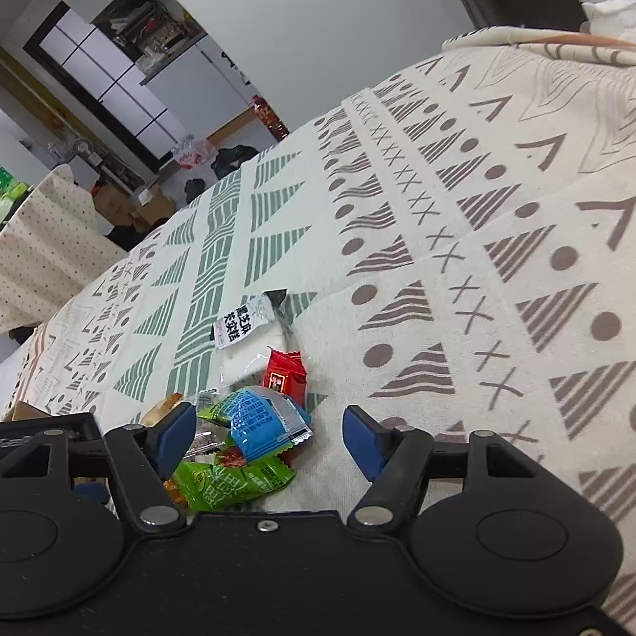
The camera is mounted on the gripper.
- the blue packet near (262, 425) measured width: 3.4 cm.
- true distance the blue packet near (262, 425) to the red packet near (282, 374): 3.4 cm.
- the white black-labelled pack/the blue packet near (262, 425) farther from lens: The white black-labelled pack.
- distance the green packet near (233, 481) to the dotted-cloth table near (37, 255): 93.3 cm.
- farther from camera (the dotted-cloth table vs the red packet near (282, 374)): The dotted-cloth table.
